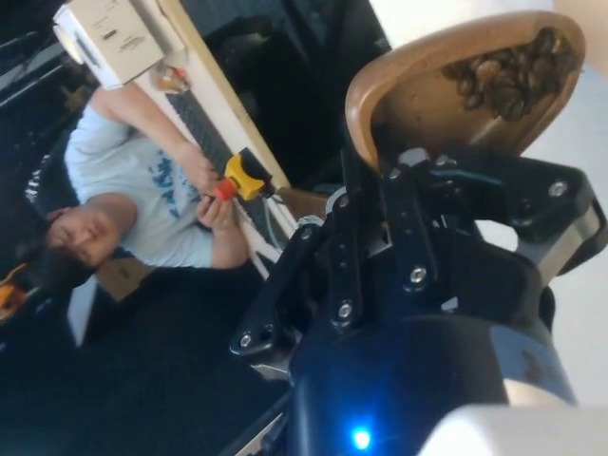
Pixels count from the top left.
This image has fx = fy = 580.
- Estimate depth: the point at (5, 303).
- Approximately 2.552 metres
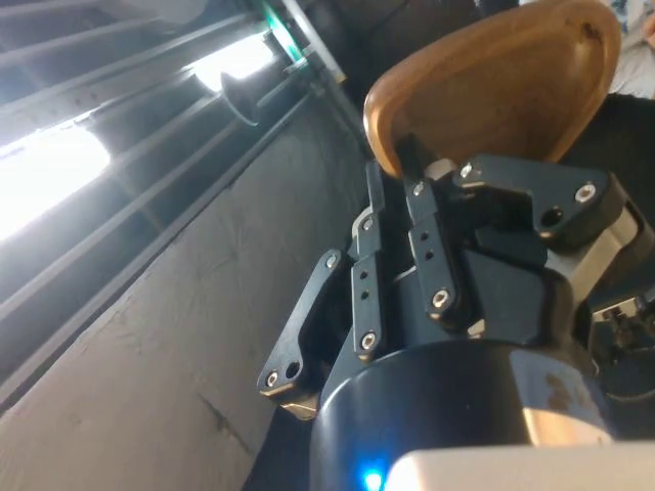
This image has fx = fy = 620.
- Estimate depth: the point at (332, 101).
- Approximately 4.438 metres
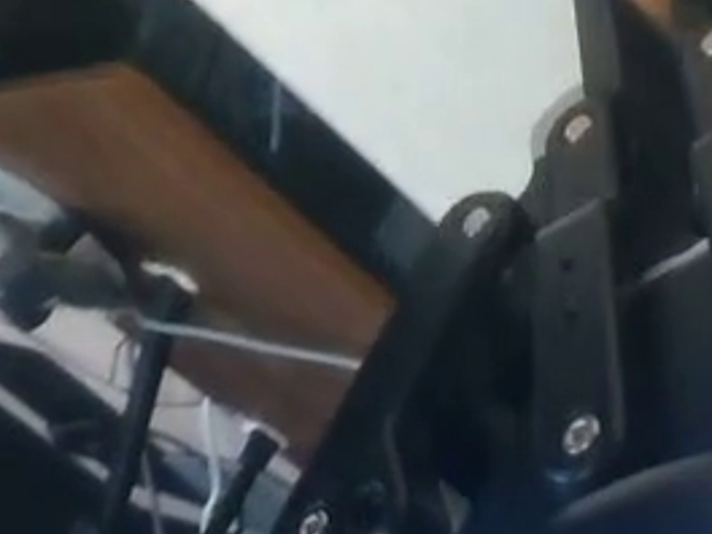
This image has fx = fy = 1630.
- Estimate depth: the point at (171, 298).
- Approximately 1.027 metres
